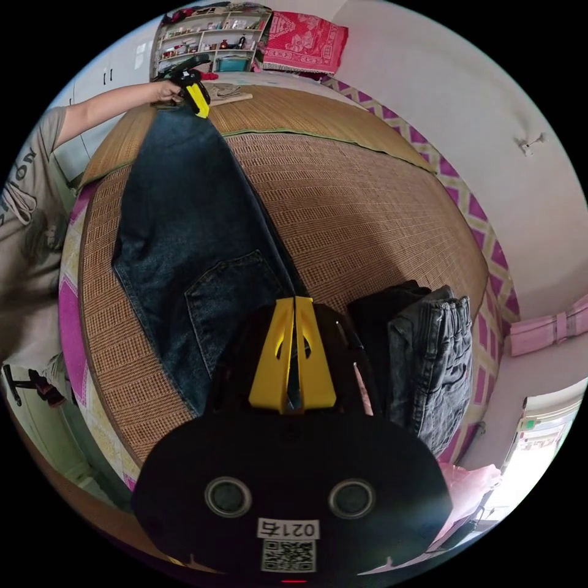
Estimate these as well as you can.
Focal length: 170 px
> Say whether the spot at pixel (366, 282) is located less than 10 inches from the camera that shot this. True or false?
false
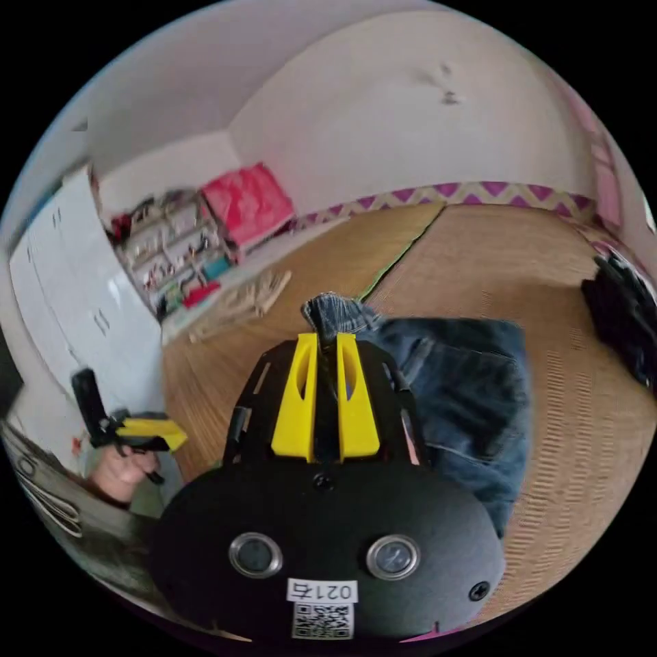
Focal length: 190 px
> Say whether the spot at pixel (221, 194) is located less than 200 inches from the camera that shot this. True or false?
true
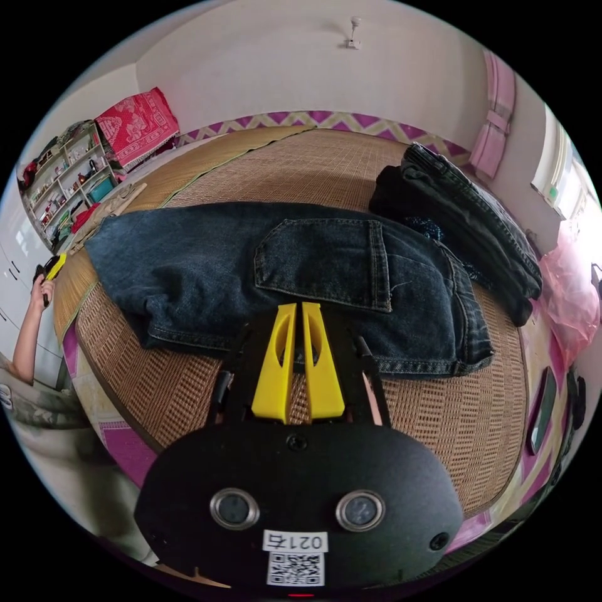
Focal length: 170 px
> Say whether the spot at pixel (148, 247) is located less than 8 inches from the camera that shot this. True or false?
false
